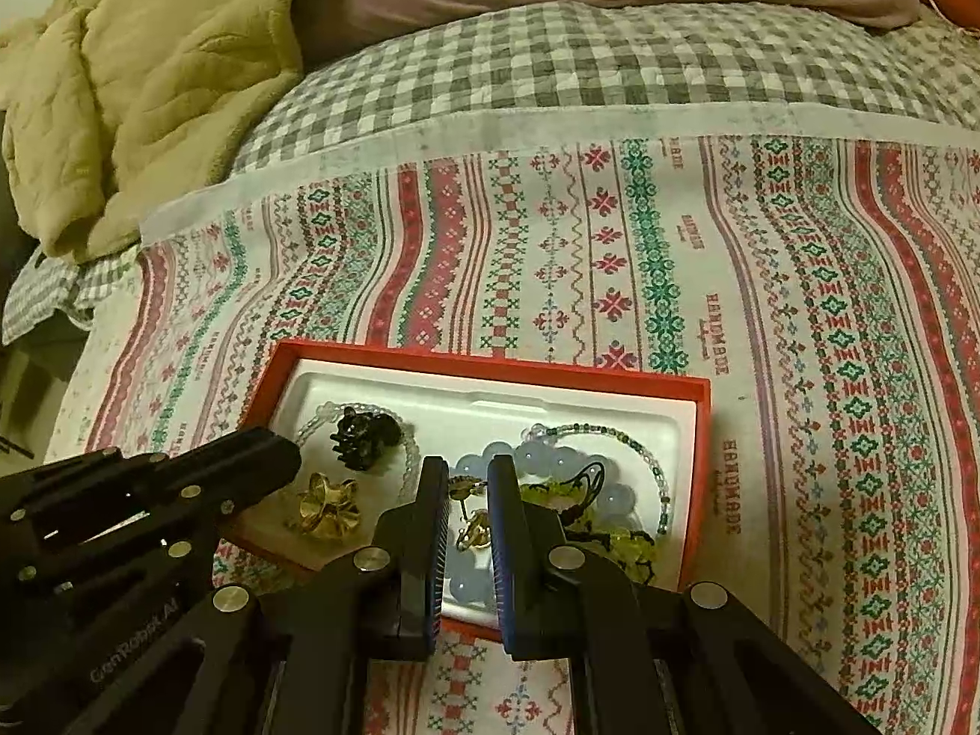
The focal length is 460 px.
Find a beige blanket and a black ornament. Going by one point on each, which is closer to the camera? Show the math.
Beige blanket: at (161, 47), depth ≈ 44.8 cm
Black ornament: at (361, 439), depth ≈ 17.1 cm
Depths: 17.1 < 44.8
Closer: black ornament
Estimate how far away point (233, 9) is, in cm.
36.9
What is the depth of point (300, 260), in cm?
32.3
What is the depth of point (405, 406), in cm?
18.6
